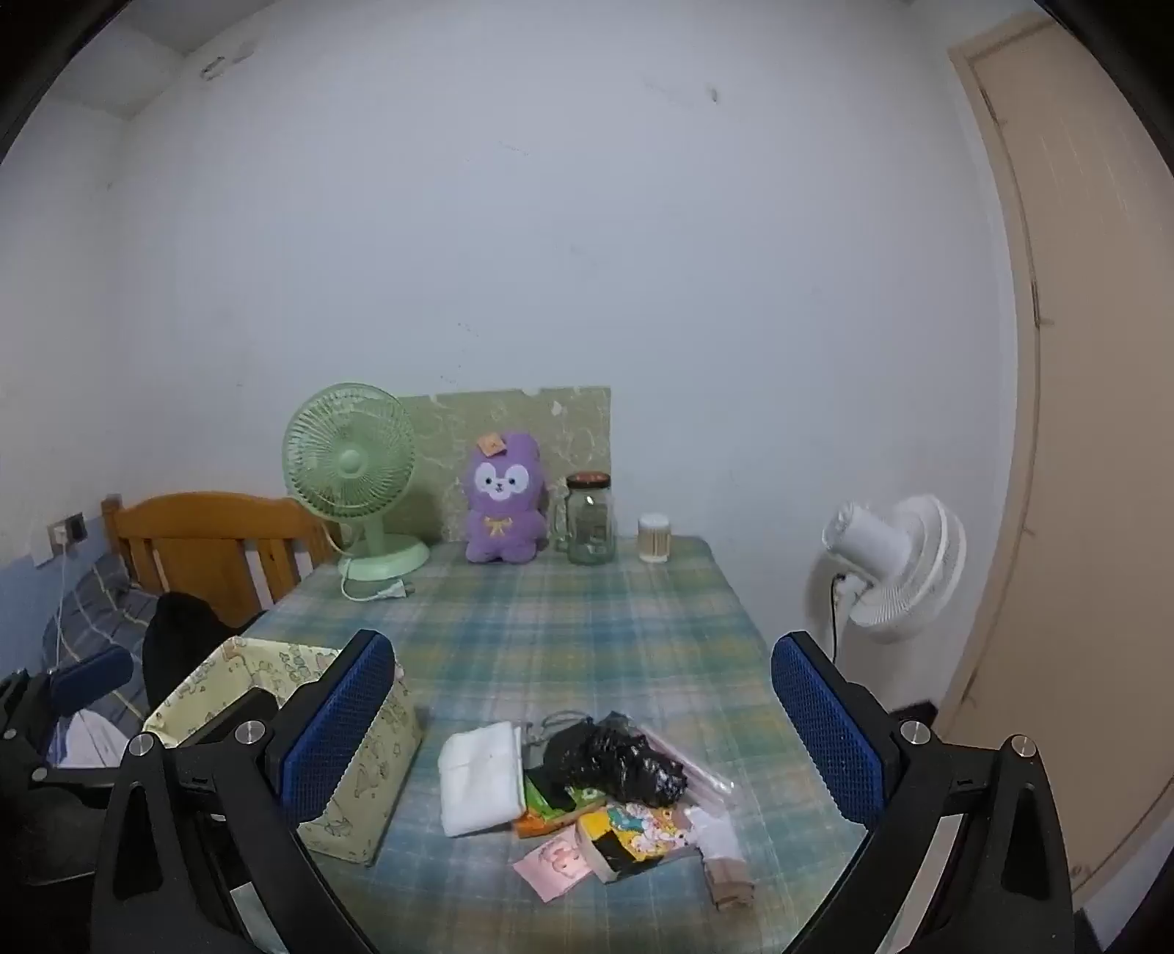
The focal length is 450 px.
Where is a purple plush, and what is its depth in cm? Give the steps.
Pixel: (503, 485)
Edge pixels: (504, 434), (506, 561)
Span in pixels = sqrt((506 - 504)^2 + (561 - 434)^2) = 127 px
Actual span: about 22.1 cm
Distance = focal length * actual span / span in pixels = 450 * 22.1 / 127 = 78.3 cm
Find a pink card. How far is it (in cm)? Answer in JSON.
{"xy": [556, 866], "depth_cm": 23.3}
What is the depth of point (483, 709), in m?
0.410
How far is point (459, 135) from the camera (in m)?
0.626
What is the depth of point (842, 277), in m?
0.710
